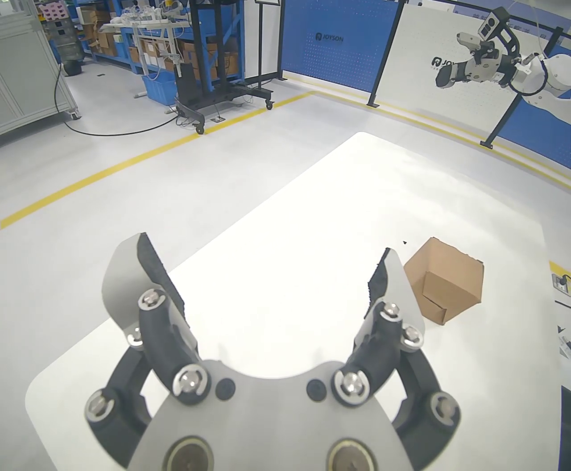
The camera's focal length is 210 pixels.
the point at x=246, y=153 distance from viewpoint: 5.8 feet
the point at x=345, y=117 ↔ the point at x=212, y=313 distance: 9.0 feet
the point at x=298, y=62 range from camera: 9.8 feet
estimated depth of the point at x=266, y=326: 0.9 feet
